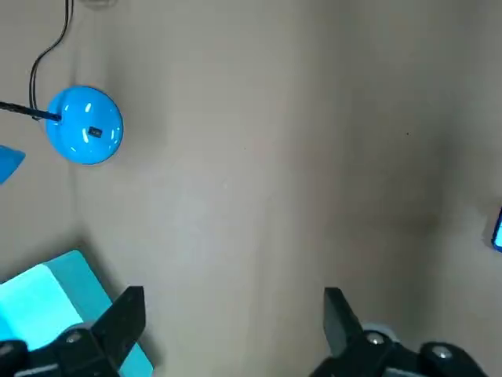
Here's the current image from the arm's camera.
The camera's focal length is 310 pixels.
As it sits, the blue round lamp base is 0.028 metres tall.
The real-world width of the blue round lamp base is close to 0.136 metres.
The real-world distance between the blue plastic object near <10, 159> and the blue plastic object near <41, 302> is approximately 0.468 metres.
